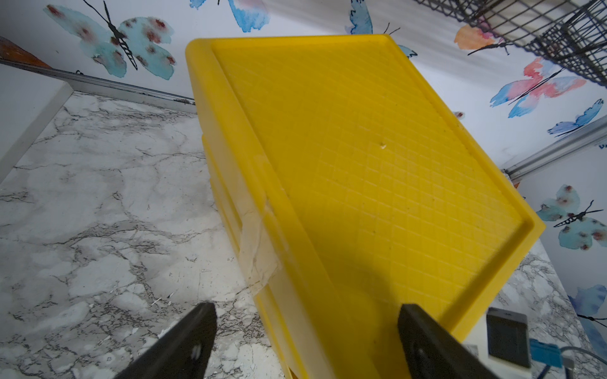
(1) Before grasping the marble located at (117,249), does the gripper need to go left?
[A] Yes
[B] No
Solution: A
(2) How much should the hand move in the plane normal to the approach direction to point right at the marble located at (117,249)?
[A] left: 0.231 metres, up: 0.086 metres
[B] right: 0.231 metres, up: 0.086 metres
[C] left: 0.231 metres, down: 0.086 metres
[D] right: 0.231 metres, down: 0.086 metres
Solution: C
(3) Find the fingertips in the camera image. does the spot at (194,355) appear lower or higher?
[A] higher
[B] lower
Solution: B
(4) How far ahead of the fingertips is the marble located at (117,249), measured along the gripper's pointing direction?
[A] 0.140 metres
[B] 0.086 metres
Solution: A
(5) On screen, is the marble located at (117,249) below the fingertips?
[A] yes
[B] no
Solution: B
